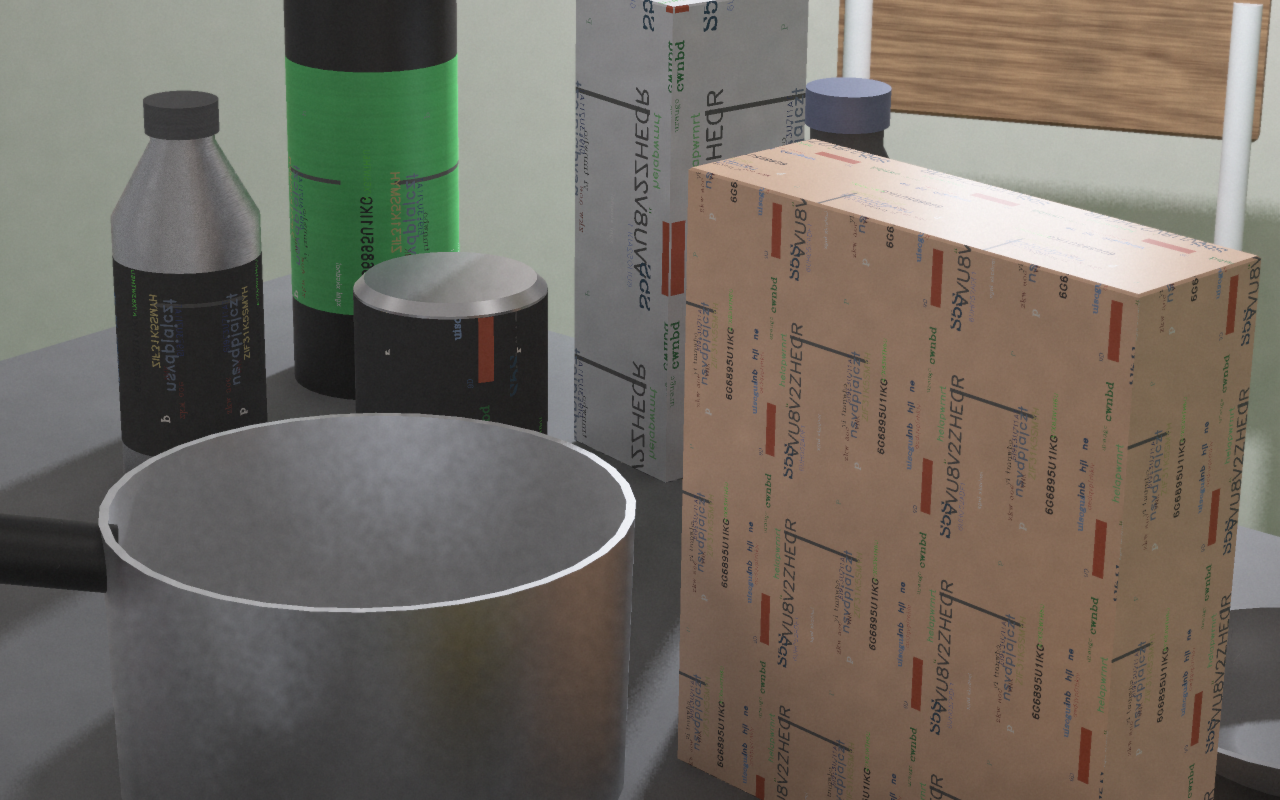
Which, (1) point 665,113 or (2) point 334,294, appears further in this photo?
(2) point 334,294

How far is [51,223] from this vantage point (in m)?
3.812

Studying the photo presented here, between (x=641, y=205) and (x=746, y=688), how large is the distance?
30.2 cm

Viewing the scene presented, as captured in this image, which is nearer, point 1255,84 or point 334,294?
point 334,294

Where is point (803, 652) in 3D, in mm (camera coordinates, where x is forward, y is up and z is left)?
(898, -79, -51)

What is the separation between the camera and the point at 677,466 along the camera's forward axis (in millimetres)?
1195

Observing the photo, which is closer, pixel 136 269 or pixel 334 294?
pixel 136 269

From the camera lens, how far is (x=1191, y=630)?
2.721 feet

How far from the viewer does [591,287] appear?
1.207 m

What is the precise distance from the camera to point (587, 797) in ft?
2.955

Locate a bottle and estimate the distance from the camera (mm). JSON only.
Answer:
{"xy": [186, 286], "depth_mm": 1147}

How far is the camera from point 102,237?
12.453ft

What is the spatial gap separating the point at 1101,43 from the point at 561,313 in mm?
1030

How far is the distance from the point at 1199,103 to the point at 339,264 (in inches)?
66.19

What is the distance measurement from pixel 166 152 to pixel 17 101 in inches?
106.78

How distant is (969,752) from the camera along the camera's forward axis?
33.63 inches

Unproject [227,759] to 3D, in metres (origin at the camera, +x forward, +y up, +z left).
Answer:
(0.860, -0.108, 0.124)

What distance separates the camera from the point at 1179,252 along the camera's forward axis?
0.807 metres
